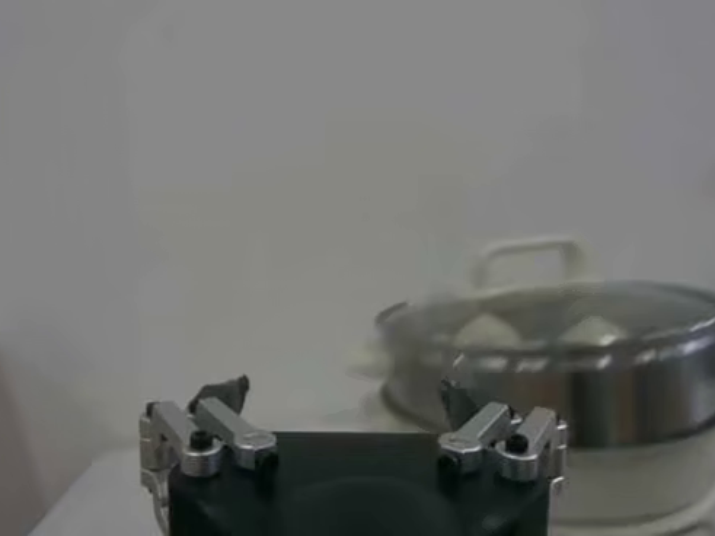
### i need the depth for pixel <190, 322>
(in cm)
75.5 centimeters.

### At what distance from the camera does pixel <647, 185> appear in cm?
It's roughly 80.4 centimeters from the lens.

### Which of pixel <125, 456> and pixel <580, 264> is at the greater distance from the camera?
Pixel <580, 264> is deeper.

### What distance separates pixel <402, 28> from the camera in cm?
74.0 centimeters from the camera.

